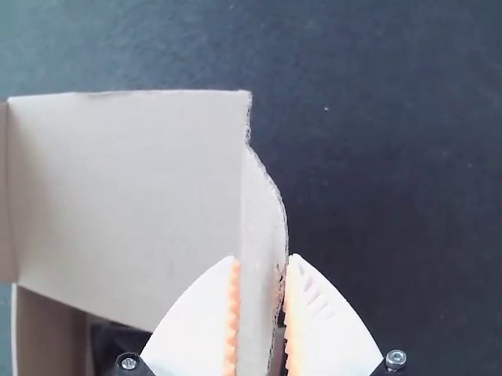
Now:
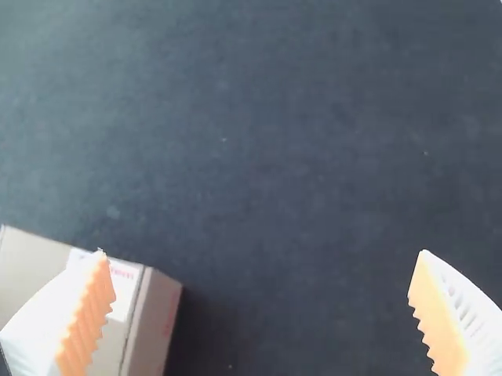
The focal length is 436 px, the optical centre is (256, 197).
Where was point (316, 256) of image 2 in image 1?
[468, 280]
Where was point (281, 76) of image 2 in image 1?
[392, 12]
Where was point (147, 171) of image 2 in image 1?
hidden
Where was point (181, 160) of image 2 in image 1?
[267, 142]
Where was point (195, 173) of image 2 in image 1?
[291, 162]
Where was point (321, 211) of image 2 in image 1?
[472, 215]
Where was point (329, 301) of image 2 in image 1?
[480, 338]
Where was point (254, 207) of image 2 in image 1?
[384, 213]
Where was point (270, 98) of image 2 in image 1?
[384, 44]
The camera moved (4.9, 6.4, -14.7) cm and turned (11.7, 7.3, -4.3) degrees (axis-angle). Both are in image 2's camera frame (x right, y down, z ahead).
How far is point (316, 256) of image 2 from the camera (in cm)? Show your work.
Same point in image 1: (468, 280)
Lens distortion: too large to triangulate
Estimated depth ≈ 40.4 cm
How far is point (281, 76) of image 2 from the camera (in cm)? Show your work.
Same point in image 1: (392, 12)
Lens distortion: too large to triangulate
Estimated depth ≈ 48.8 cm
